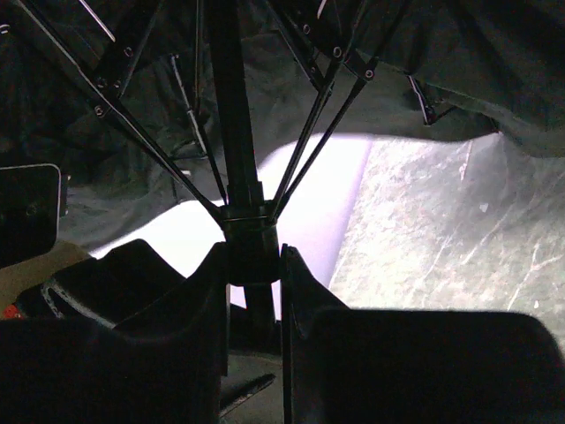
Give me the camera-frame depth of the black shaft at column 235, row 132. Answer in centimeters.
About 12.7 centimeters.

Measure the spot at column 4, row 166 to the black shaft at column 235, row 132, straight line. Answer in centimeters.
About 9.5 centimeters.

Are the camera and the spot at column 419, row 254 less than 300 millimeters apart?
No.

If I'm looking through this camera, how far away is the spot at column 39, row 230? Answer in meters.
About 0.164 meters.

